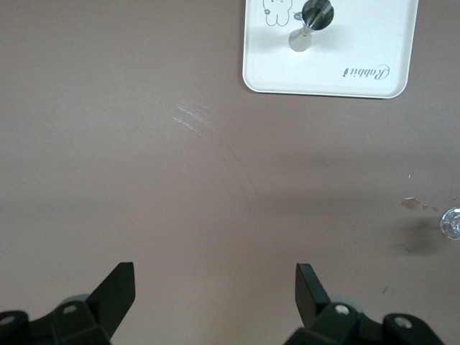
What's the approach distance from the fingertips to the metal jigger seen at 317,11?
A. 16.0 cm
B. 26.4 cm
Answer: B. 26.4 cm
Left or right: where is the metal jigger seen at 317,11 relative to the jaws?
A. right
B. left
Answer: A. right
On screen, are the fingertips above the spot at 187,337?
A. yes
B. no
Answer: A. yes
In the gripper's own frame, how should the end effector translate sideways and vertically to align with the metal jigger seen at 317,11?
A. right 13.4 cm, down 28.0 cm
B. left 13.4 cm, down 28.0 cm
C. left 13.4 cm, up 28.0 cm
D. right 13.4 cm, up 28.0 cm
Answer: D. right 13.4 cm, up 28.0 cm
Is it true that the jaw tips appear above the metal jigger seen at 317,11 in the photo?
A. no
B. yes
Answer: A. no
